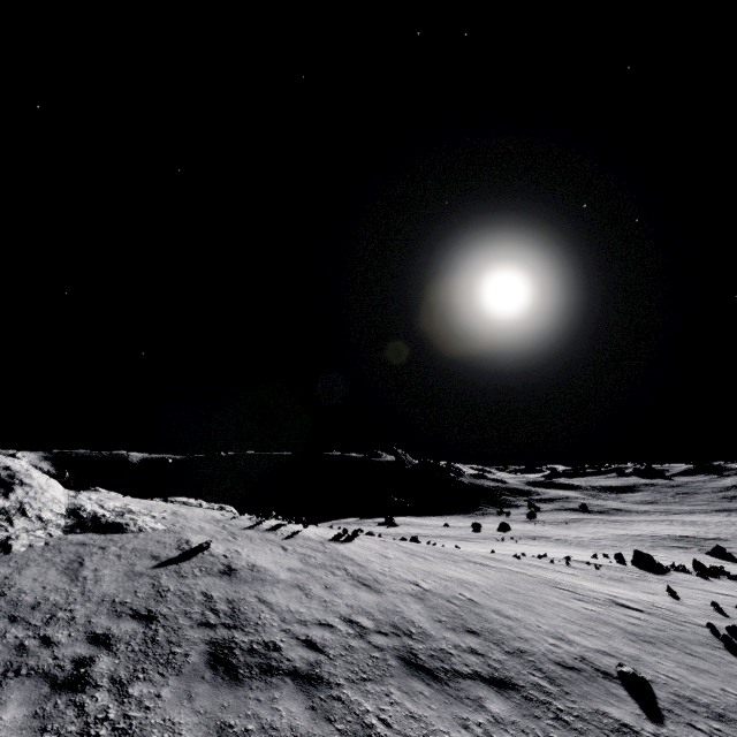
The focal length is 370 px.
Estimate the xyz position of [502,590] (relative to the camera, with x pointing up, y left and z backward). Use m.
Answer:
(-8.55, -5.17, -14.21)

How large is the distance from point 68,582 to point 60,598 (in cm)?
82

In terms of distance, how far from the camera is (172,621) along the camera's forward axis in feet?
27.1

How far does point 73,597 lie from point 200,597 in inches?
109

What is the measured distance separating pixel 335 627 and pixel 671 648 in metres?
10.5

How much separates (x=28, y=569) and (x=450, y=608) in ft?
38.4

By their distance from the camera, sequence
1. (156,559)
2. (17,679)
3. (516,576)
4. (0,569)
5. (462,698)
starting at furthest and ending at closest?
(516,576) → (156,559) → (0,569) → (462,698) → (17,679)

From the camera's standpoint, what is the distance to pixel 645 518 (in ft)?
225

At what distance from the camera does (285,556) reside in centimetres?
1340

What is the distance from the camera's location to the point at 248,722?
5926 mm

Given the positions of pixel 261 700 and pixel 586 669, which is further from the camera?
pixel 586 669

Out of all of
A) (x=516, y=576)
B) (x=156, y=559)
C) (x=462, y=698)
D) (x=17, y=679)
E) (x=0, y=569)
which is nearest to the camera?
(x=17, y=679)

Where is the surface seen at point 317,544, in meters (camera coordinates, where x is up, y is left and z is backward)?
(-7.63, 2.23, -16.02)

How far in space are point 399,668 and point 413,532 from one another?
4300 centimetres

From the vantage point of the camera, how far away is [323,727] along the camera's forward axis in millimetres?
6070

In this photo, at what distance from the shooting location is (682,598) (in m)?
17.5

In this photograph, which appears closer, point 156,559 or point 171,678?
point 171,678

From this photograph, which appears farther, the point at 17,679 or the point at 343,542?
the point at 343,542

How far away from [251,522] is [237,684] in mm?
11707

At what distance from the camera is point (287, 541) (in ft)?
50.7

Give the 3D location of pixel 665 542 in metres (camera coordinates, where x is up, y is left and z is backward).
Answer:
(-20.91, -35.53, -44.16)

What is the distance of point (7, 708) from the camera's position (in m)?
5.46

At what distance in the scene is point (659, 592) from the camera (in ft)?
59.7
